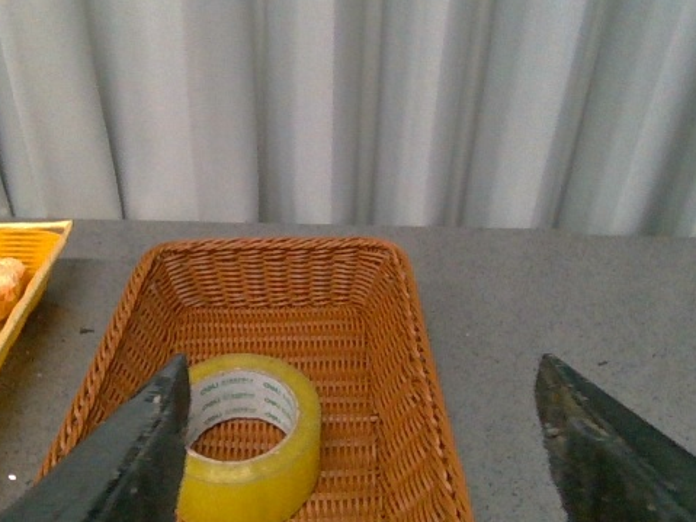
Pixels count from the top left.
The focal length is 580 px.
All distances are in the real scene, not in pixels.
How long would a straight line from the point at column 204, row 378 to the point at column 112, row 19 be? Approx. 41.6 centimetres.
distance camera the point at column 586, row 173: Approx. 72.0 centimetres.
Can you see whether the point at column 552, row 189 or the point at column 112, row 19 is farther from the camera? The point at column 552, row 189.
